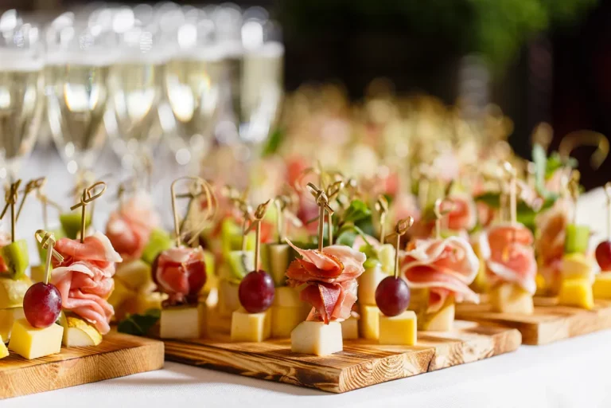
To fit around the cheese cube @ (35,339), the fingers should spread 17 millimeters.
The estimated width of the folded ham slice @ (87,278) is 36 millimeters.
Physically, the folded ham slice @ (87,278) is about 53 millimeters in length.
